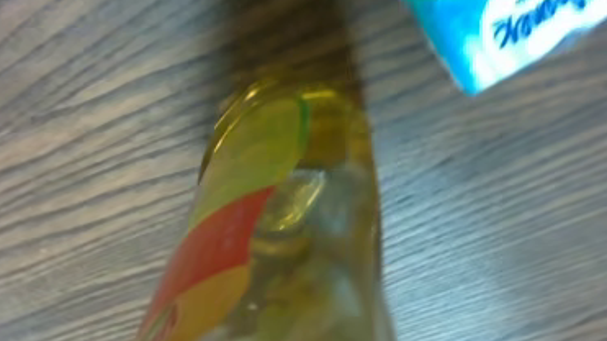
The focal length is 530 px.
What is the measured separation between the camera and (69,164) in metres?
0.19

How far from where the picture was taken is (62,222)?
0.21m

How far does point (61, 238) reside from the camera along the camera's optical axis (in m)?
0.21

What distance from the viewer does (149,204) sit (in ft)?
0.66

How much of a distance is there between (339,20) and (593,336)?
0.17 metres

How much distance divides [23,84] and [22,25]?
0.02 meters

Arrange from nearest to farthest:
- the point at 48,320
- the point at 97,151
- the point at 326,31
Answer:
the point at 326,31, the point at 97,151, the point at 48,320

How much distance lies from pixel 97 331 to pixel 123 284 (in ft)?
0.11

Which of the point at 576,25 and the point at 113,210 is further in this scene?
the point at 113,210

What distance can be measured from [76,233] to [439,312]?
15.2cm

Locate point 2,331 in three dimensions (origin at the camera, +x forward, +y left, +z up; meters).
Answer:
(0.237, 0.141, -0.075)

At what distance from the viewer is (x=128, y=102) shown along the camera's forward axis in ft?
0.59

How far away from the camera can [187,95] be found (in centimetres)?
18.0

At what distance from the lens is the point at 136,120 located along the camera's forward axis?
0.18 meters

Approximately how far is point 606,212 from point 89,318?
0.708ft

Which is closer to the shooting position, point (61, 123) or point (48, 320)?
point (61, 123)

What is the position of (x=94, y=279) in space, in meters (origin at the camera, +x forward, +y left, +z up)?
(0.220, 0.089, -0.046)

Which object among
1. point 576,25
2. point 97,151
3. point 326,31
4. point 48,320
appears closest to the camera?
point 576,25

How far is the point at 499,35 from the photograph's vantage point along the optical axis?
0.14 m

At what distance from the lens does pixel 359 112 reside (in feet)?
0.59

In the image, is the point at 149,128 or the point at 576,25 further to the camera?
the point at 149,128

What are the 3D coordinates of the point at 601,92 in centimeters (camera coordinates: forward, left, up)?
(17.3, -9.4, 2.4)
